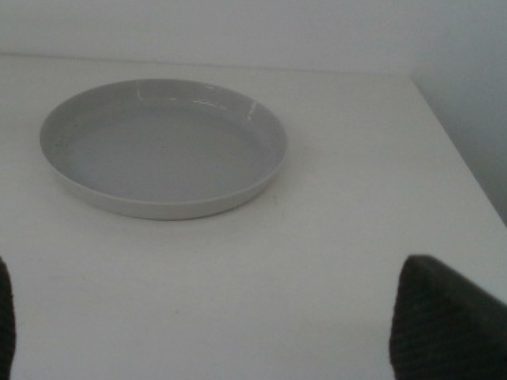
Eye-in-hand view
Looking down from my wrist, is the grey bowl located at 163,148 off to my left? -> Yes
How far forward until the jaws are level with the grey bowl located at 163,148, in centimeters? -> 34.5
